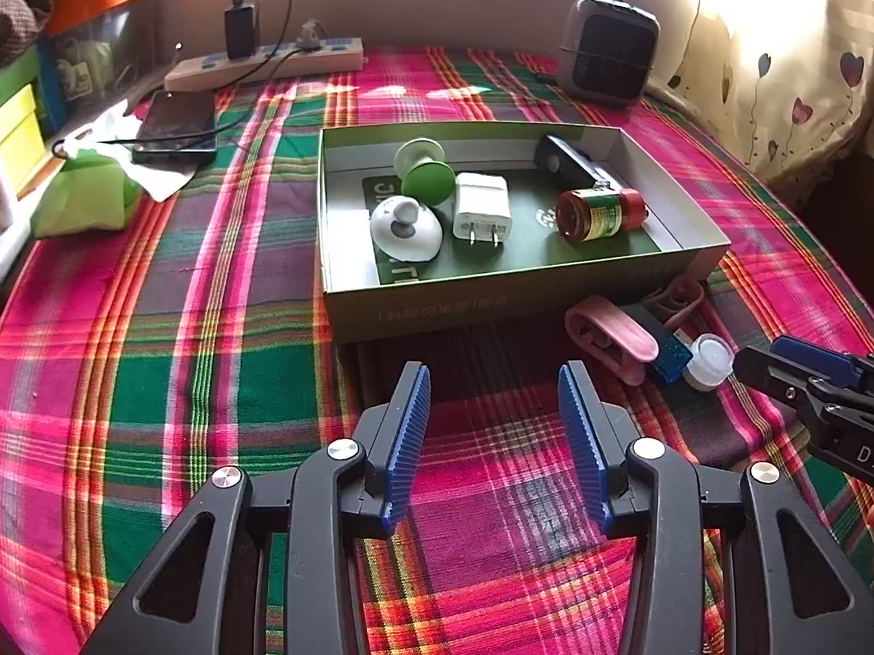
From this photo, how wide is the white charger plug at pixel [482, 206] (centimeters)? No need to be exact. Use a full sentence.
The white charger plug at pixel [482, 206] is approximately 3 cm in width.
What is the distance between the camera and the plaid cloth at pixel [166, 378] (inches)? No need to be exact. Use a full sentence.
The estimated depth of the plaid cloth at pixel [166, 378] from the camera is 5 in.
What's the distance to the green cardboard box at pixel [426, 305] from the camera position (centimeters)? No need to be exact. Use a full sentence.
The green cardboard box at pixel [426, 305] is at a depth of 17 cm.
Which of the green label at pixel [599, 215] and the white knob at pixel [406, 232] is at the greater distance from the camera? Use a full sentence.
Of the green label at pixel [599, 215] and the white knob at pixel [406, 232], the camera is farther from the green label.
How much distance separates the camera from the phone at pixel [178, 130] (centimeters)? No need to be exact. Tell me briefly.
The depth of the phone at pixel [178, 130] is 24 cm.
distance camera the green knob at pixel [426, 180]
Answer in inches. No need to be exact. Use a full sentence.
The green knob at pixel [426, 180] sits 9 in from the camera.
